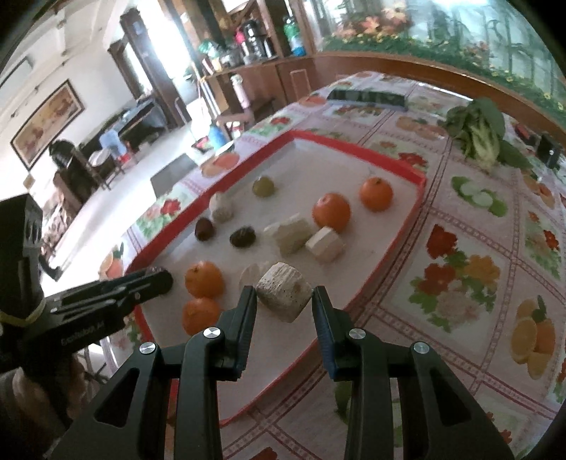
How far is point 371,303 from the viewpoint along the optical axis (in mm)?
156

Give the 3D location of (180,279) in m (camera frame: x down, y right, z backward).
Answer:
(0.046, -0.108, -0.213)

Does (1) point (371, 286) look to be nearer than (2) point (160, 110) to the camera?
Yes

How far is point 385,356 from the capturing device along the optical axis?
0.062m

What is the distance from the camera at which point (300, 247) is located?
7.88 inches

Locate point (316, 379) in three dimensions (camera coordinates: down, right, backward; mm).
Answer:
(105, 26, -133)

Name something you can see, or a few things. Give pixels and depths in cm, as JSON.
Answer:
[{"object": "green fruit", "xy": [264, 187], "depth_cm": 24.3}, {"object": "fruit-print cloth", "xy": [460, 276], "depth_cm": 14.0}]

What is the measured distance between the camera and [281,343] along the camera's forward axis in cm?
15.4

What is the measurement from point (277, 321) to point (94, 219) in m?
3.248

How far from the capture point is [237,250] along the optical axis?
0.217 metres

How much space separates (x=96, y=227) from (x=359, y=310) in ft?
9.880

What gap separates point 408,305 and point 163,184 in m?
1.076

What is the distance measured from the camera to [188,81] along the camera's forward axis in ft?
10.574

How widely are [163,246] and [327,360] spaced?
23.0 cm

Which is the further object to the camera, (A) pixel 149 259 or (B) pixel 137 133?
(B) pixel 137 133

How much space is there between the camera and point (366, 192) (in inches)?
7.59

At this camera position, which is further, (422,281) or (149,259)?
(149,259)

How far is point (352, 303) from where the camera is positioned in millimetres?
133
